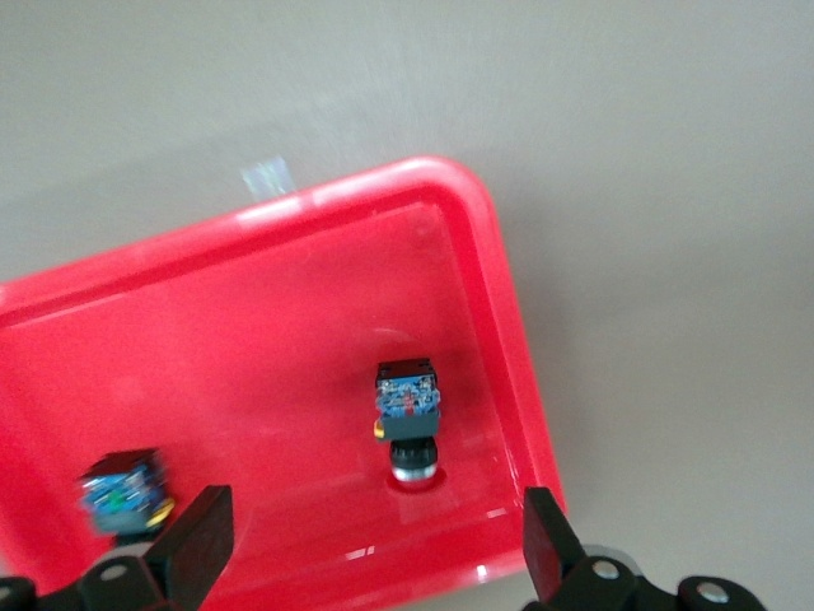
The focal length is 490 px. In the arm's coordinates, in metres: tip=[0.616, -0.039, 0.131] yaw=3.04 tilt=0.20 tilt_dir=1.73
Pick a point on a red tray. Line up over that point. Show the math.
Red tray: pixel (221, 343)
Where the gripper would land: (381, 348)
Gap right in the picture ≈ -0.095 m
Gap up in the picture ≈ 0.007 m
Picture right, in the arm's axes = (cos(yaw), sin(yaw)) = (cos(3.04), sin(3.04)) = (-0.995, 0.101)
Picture up, in the arm's axes = (-sin(yaw), cos(yaw)) = (-0.101, -0.995)
Move = gap right × picture right + gap up × picture up = -0.095 × (-0.995, 0.101) + 0.007 × (-0.101, -0.995) = (0.094, -0.017) m
Goal = tip + move = (0.616, -0.039) + (0.094, -0.017) = (0.710, -0.056) m
Distance to move = √(0.094² + (-0.017)²) = 0.096 m
Lined up before moving (within 0.02 m)? 0.096 ≥ 0.02, so no
